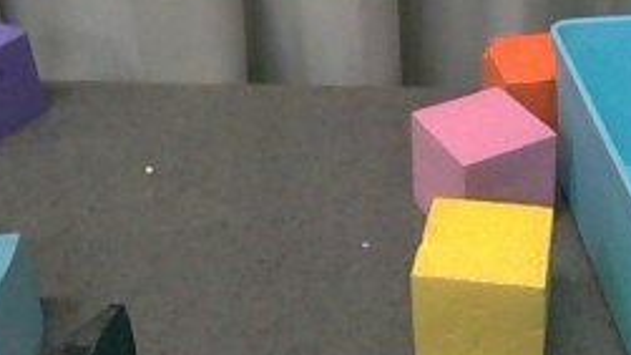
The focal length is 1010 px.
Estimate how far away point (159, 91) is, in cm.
71.5
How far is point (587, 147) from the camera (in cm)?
50.6
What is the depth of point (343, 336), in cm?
49.9
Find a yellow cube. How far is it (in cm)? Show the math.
Location: (478, 283)
Edge pixels: (414, 285), (546, 297)
Size in pixels = sqrt((546 - 414)^2 + (297 - 285)^2) = 133 px
Real size ≈ 5.9 cm
Depth = focal length * real size / size in pixels = 1010 * 5.9 / 133 = 44.8 cm
